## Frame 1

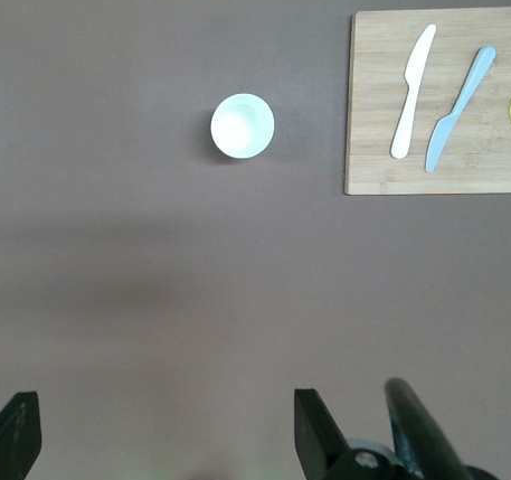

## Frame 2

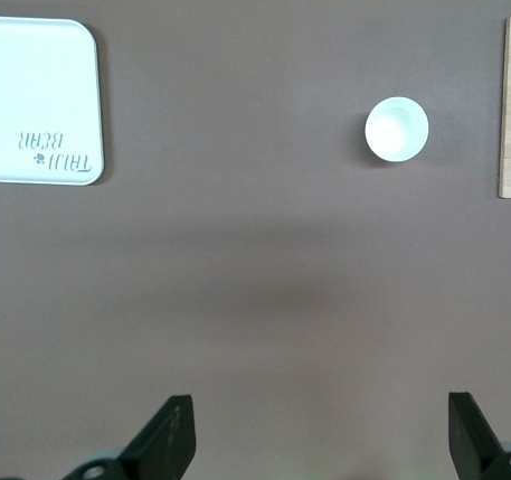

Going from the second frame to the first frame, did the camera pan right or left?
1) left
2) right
2
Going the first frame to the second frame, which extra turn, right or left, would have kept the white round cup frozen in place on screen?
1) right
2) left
1
